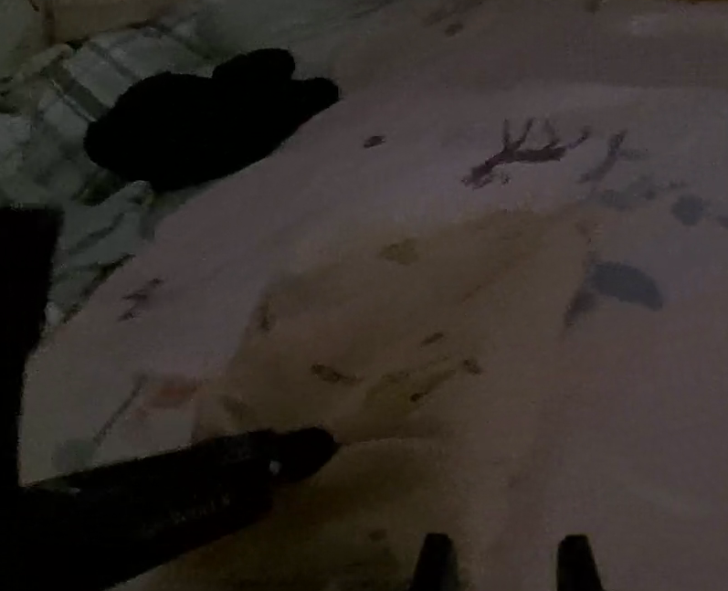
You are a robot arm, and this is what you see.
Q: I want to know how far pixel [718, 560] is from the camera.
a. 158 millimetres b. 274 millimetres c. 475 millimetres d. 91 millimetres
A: a.
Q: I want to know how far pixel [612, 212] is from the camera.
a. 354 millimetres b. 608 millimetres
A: a.
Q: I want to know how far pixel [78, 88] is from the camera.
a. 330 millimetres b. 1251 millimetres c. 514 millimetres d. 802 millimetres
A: d.
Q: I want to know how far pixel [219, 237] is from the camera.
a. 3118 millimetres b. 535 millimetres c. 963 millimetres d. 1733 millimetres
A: b.
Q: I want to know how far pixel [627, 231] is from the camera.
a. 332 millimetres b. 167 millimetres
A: a.
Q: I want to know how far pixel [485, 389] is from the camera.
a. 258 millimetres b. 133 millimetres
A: a.
